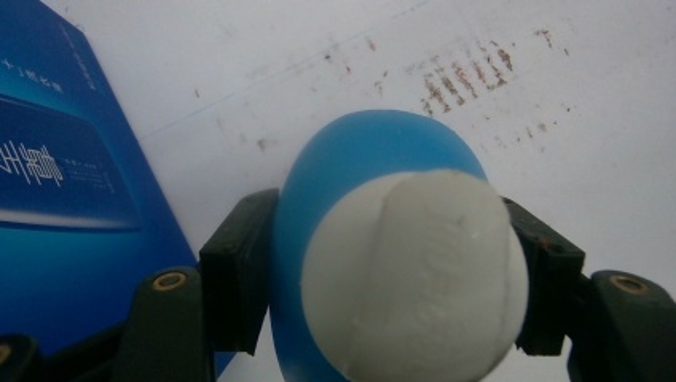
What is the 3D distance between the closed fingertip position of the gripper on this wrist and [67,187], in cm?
13.0

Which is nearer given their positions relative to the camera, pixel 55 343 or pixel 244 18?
pixel 55 343

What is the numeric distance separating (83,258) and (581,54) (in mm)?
319

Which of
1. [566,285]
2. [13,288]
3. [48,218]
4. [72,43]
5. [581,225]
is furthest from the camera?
[581,225]

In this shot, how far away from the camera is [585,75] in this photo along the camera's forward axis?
24.3 centimetres

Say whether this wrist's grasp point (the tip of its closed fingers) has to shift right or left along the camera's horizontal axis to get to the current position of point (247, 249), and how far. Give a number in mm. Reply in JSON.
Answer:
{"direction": "left", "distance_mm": 28}

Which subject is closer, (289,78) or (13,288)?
(13,288)

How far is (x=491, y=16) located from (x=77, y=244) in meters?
0.280

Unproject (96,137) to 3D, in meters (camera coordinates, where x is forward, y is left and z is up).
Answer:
(0.187, 0.132, 0.029)

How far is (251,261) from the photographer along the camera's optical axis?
0.073m

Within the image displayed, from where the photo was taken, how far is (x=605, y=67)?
0.243 m

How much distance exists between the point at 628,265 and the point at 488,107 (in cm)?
14.6

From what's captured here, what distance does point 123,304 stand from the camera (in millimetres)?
149

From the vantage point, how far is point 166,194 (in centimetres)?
23.6

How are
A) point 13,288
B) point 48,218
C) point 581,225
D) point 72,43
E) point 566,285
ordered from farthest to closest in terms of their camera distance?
point 581,225, point 72,43, point 48,218, point 13,288, point 566,285

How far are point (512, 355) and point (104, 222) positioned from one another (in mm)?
258

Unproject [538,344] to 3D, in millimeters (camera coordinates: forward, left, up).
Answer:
(76, -44, -34)

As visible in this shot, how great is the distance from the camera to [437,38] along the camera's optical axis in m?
0.243

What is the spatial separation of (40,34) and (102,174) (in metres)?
0.087

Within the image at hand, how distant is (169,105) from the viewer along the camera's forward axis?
24.0cm

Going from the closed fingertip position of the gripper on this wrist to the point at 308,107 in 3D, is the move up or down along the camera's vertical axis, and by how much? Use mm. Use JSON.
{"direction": "up", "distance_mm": 66}

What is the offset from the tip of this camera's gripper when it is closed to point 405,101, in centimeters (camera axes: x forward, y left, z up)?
(12.7, -3.7, 7.1)

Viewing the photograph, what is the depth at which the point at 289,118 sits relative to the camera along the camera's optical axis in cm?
24.0

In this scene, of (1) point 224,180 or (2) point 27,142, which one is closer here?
(2) point 27,142

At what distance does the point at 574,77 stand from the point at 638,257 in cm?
13.3

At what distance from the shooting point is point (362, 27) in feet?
0.797

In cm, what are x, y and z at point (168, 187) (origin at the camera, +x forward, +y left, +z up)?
(23.7, 11.7, 0.3)
